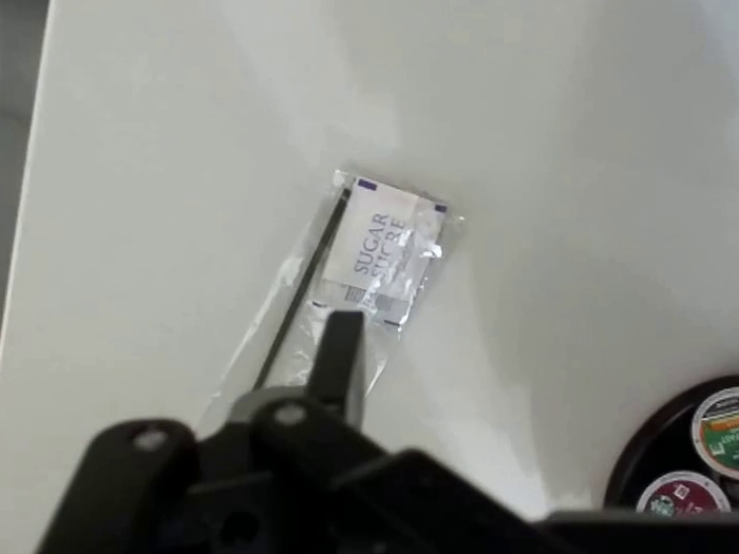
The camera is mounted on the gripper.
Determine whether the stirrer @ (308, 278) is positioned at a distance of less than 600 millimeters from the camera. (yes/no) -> Yes.
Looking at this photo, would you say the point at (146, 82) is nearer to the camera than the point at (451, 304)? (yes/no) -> Yes.
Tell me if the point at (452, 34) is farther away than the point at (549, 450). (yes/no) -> No.
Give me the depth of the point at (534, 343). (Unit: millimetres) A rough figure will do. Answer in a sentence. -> The depth of the point at (534, 343) is 394 millimeters.
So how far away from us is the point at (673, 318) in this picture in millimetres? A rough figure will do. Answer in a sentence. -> In this image, the depth of the point at (673, 318) is roughly 409 millimeters.
